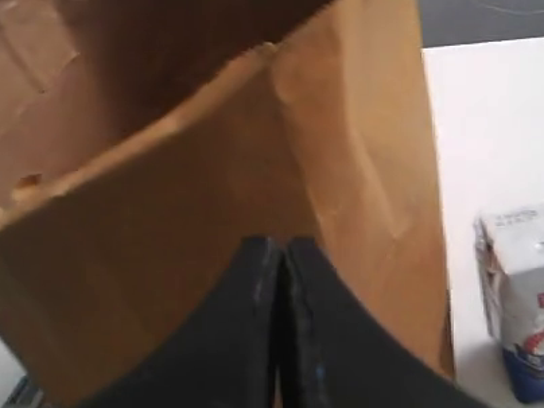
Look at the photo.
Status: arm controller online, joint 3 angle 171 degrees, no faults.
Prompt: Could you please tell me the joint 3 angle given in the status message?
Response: The joint 3 angle is 171 degrees.

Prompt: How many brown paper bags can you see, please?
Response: One

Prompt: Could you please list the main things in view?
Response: A brown paper bag, a white-and-blue package and a dark gripper

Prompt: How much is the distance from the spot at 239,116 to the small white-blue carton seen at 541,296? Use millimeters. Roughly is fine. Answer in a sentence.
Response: A string stretched from the spot at 239,116 to the small white-blue carton seen at 541,296 would measure 200 millimeters.

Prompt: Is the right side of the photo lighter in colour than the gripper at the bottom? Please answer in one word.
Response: Yes

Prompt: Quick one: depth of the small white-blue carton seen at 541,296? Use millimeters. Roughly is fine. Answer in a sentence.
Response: The z-distance from the camera to the small white-blue carton seen at 541,296 is 329 millimeters.

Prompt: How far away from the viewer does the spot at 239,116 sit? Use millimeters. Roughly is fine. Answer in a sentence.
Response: Relative to the camera, the spot at 239,116 sits at a depth of 205 millimeters.

